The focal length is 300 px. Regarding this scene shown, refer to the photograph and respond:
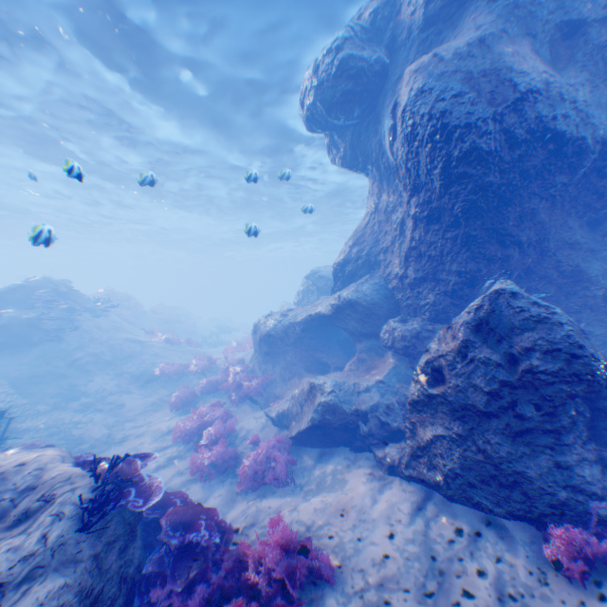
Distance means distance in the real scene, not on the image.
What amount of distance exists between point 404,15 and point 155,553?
1248cm

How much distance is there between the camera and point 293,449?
28.6ft

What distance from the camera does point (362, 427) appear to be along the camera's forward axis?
7.45 meters

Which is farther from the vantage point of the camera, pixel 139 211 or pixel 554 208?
pixel 139 211

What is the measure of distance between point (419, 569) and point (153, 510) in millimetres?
4485

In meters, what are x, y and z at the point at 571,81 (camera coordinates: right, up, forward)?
(5.27, 4.38, 5.97)

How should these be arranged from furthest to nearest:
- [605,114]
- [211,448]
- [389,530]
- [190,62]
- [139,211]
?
[139,211] > [190,62] > [211,448] > [605,114] > [389,530]

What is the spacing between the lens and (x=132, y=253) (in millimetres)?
58062

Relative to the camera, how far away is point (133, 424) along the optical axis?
11852 mm

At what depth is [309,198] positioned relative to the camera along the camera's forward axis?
90.5 ft

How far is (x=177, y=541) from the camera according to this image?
4.27 m

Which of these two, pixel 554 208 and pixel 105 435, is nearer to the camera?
pixel 554 208

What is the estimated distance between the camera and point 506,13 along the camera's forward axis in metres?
6.23

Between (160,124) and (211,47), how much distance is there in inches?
251

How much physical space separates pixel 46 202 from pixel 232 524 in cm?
3526

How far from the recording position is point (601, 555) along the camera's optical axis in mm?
3943

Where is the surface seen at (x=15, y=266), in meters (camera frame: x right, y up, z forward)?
(-73.15, 9.52, 77.12)

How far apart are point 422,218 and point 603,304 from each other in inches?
181

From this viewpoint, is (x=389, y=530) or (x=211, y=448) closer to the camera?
(x=389, y=530)

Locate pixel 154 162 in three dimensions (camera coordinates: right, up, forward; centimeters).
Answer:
(-1010, 952, 2052)

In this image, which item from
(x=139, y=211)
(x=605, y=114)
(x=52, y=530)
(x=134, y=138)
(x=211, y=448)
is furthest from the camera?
(x=139, y=211)

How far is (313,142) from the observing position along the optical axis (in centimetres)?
1798

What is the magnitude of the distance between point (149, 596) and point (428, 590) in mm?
3901
